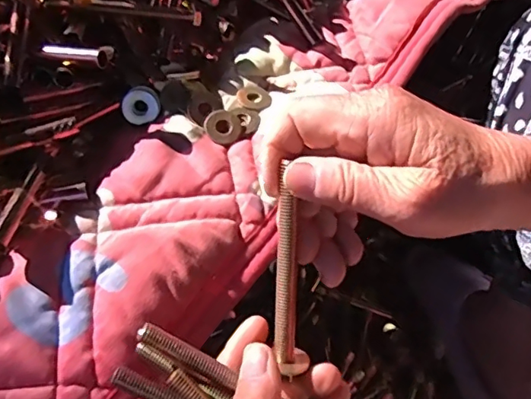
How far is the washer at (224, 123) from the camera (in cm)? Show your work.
Endpoints: (203, 127), (241, 127)
Actual size ≈ 2.6 cm
Apparent size = 241 − 203 = 38 px
Focal length ≈ 520 px
Depth = focal length × actual size ÷ apparent size = 520 × 2.6 ÷ 38 = 35.6 cm
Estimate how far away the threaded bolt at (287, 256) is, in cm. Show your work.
Endpoints: (281, 162), (298, 376)
Actual size ≈ 9.9 cm
Apparent size = √((298 − 281)² + (376 − 162)²) = 215 px
Depth = focal length × actual size ÷ apparent size = 520 × 9.9 ÷ 215 = 23.9 cm
